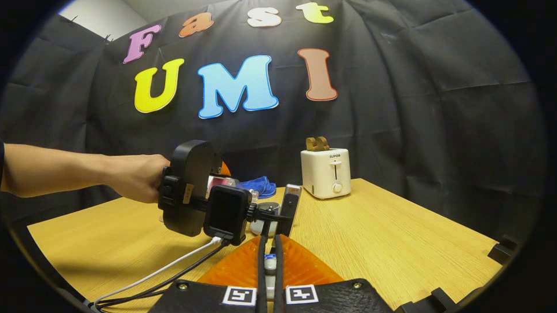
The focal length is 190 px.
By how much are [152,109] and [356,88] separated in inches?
38.34

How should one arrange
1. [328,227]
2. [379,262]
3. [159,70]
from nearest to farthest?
[379,262]
[328,227]
[159,70]

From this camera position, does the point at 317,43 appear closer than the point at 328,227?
No

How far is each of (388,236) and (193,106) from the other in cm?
85.8

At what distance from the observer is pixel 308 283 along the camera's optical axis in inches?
2.94

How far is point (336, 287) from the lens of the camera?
2.48 inches

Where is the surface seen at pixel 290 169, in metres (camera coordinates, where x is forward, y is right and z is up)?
(0.785, 0.050, -0.064)

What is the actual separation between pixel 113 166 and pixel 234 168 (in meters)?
0.616

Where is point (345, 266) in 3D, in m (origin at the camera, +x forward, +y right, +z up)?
(0.209, 0.098, -0.178)

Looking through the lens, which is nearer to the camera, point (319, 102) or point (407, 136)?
point (407, 136)

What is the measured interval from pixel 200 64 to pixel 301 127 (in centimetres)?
60.4

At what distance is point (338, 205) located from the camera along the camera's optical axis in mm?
480

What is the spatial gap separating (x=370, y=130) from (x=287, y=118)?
37.8cm

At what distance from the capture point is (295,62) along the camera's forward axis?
759mm

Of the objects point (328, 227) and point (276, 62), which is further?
point (276, 62)

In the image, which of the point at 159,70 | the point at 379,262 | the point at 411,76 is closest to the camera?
the point at 379,262

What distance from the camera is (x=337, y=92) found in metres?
0.774

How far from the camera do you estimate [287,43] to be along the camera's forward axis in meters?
0.762

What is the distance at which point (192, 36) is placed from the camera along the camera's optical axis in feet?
2.469

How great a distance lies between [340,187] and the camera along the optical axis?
53.0cm

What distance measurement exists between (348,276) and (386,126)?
715mm

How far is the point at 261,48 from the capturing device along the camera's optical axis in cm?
75.9

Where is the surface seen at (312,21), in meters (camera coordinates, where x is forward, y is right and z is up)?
(0.770, 0.209, 0.866)
